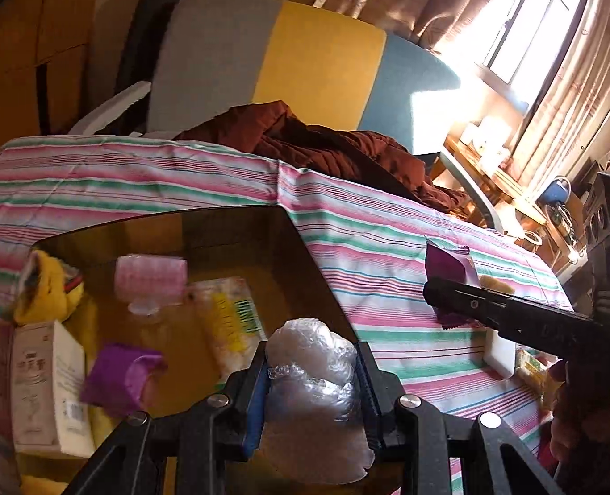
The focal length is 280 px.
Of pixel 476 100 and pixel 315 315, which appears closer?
pixel 315 315

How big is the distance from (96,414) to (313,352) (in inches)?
7.71

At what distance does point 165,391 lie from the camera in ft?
0.581

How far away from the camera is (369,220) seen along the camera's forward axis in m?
0.421

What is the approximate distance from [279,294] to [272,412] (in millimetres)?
187

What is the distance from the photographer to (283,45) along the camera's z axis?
28.66 inches

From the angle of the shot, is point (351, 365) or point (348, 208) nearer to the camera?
point (351, 365)

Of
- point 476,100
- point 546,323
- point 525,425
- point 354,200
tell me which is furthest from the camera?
point 476,100

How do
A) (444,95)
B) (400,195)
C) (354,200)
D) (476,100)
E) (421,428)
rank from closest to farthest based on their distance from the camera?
(421,428), (354,200), (400,195), (444,95), (476,100)

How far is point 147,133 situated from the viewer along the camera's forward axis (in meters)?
0.827

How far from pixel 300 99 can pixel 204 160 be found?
593mm

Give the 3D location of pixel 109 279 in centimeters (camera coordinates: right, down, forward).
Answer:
(-19.9, 2.7, 22.6)

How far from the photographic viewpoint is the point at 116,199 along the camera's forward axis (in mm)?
302

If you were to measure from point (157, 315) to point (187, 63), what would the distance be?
89.6 centimetres

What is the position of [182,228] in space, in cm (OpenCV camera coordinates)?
(-12.2, -2.1, 25.6)

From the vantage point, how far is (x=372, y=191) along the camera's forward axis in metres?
0.492

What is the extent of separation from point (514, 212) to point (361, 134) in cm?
95.5

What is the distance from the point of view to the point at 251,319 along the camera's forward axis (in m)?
0.221

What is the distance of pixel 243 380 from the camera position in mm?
84

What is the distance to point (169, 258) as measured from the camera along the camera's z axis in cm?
22.6

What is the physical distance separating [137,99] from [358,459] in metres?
1.001

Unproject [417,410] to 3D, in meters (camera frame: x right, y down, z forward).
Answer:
(0.033, 0.047, 0.065)
